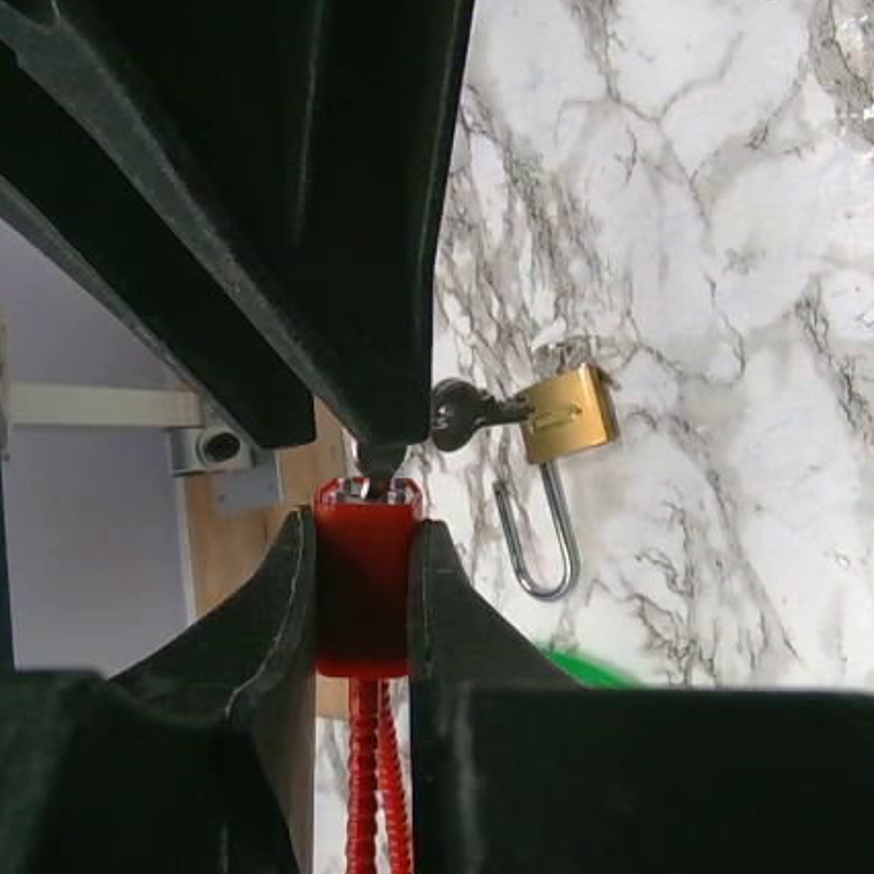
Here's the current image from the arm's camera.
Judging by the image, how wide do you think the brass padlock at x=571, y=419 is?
Roughly 6cm
